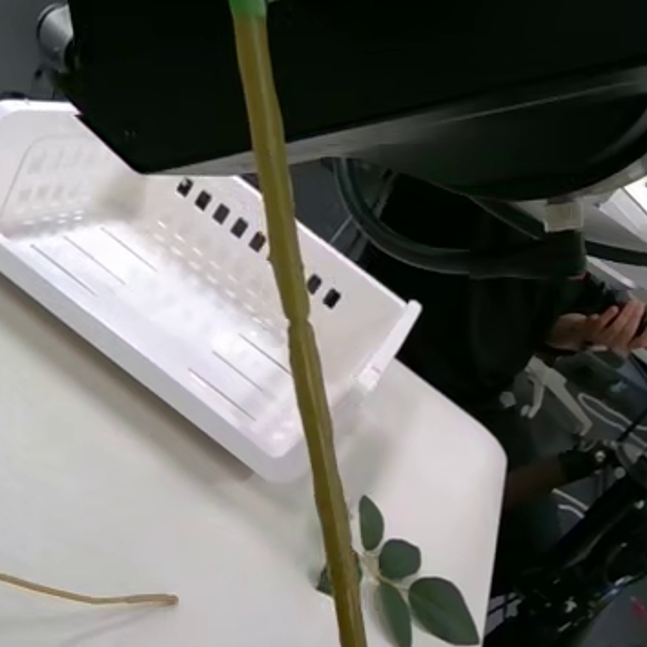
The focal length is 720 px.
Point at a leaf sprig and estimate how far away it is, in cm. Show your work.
Location: (441, 607)
Opposite edges: (363, 498), (437, 637)
Apparent size = √((437 − 363)² + (637 − 498)²) = 157 px
Physical size ≈ 11.6 cm
Distance from the camera = focal length × physical size ÷ apparent size = 720 × 11.6 ÷ 157 = 53.2 cm
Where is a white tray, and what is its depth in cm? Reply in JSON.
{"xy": [190, 292], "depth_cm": 72.3}
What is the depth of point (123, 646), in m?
0.38
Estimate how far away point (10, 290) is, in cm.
57.0
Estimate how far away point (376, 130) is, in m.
0.10
